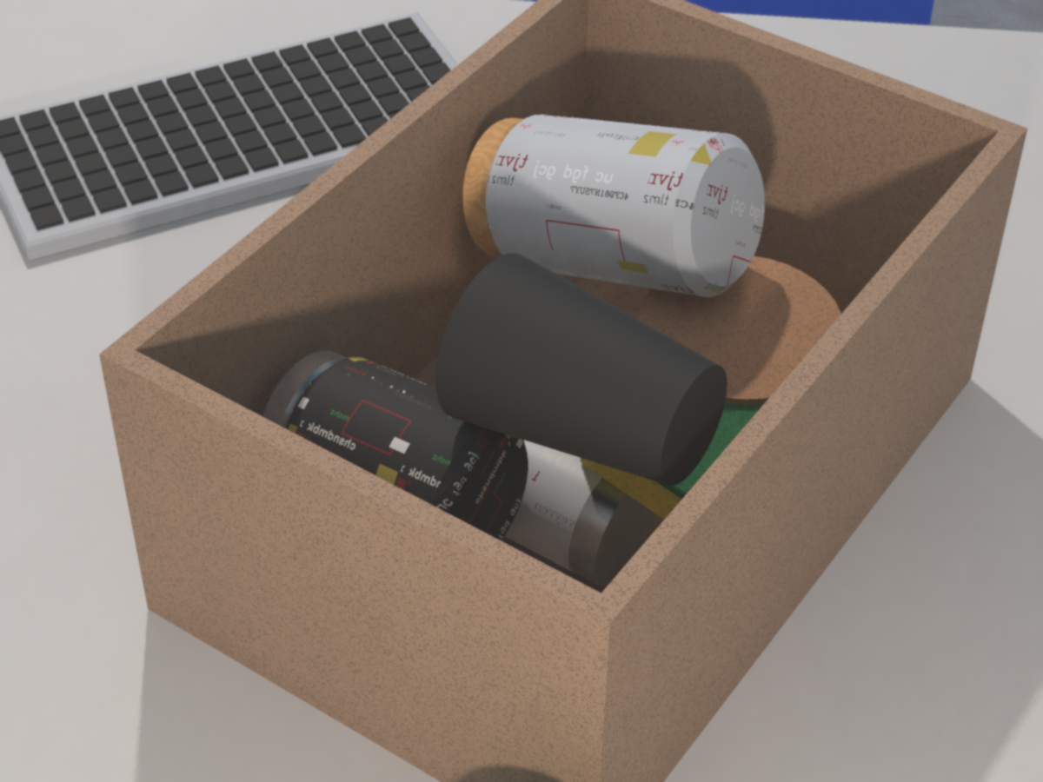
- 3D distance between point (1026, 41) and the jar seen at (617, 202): 50.7 centimetres
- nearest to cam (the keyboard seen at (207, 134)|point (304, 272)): Point (304, 272)
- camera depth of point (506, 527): 94.6 centimetres
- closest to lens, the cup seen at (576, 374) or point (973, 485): The cup seen at (576, 374)
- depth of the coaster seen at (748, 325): 97.3 centimetres
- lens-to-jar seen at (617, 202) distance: 94.2 centimetres
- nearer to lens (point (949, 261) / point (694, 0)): Point (949, 261)
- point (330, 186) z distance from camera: 93.8 centimetres
